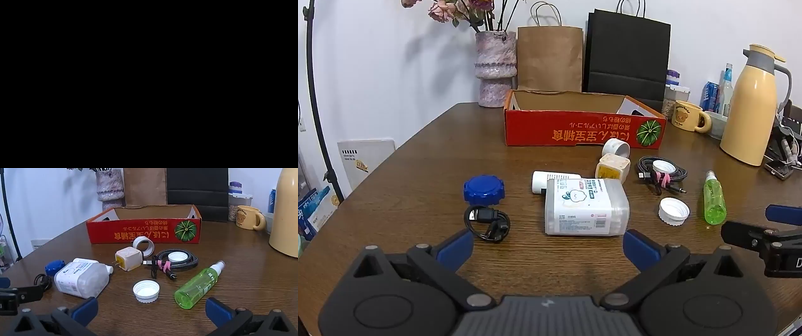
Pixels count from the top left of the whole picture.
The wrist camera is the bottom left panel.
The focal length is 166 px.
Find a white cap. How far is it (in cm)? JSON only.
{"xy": [146, 291], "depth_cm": 24.5}
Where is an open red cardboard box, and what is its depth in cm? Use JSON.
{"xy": [144, 230], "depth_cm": 43.1}
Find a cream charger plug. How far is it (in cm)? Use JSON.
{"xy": [128, 262], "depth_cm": 32.0}
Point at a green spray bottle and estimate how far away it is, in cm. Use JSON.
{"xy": [198, 285], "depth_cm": 23.6}
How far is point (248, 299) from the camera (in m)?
0.23
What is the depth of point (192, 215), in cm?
53.6
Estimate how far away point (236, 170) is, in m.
0.60
